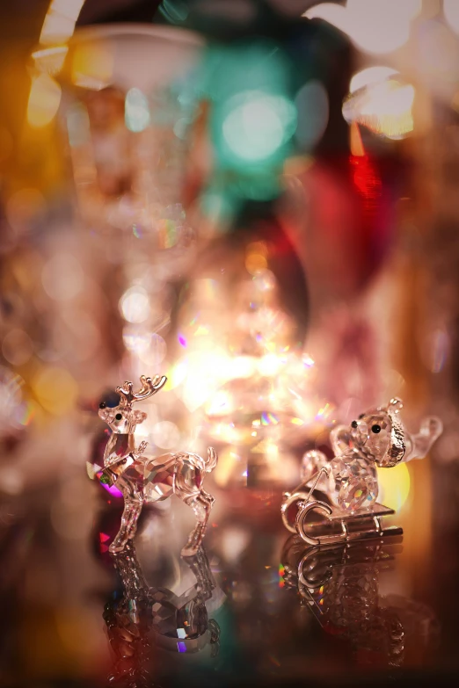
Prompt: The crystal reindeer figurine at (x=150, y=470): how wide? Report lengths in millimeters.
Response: 31

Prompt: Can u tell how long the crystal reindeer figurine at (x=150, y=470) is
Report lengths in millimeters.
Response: 53

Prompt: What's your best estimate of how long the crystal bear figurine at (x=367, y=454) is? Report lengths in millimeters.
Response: 41

